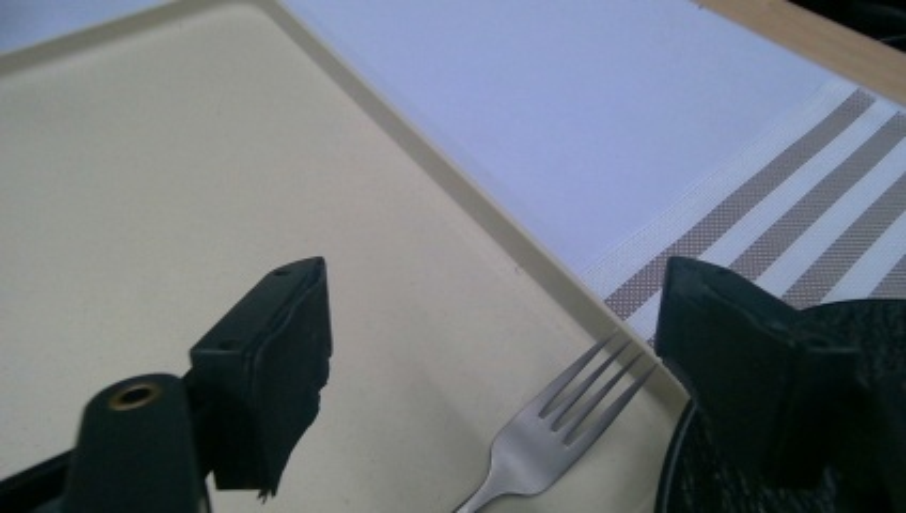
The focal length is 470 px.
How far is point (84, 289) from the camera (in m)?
0.190
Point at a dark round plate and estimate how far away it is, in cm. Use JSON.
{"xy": [704, 486], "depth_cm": 13.5}
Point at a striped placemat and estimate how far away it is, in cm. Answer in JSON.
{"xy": [793, 219], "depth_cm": 21.6}
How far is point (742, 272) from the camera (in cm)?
20.0
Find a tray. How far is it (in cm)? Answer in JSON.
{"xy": [208, 161], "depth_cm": 23.1}
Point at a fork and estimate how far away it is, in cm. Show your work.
Position in the image: (541, 443)
Edge pixels: (524, 407), (575, 458)
Apparent size = sqrt((575 - 524)^2 + (458 - 407)^2) = 72 px
Actual size: about 2.4 cm
Depth = focal length * actual size / apparent size = 470 * 2.4 / 72 = 15.7 cm
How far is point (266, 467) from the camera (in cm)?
6.7
